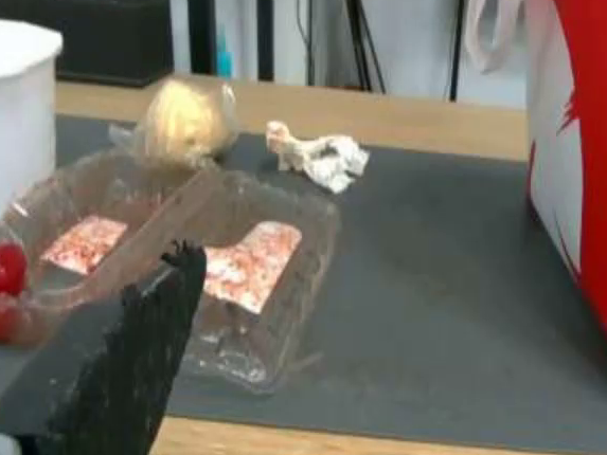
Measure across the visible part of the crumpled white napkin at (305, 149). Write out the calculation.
Physical span ≈ 10.1 cm
Edges: (265, 131), (361, 174)
Span in pixels = √((361 - 265)² + (174 - 131)²) = 105 px
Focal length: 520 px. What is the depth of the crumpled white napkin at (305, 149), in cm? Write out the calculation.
Distance = focal length · physical span / span in pixels = 520 · 10.1 / 105 = 50.0 cm
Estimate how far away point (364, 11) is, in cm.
287.5
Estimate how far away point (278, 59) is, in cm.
189.9
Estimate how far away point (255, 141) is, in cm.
59.9
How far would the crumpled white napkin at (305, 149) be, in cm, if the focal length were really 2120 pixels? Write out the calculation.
Distance = focal length · physical span / span in pixels = 2120 · 10.1 / 105 = 203.9 cm
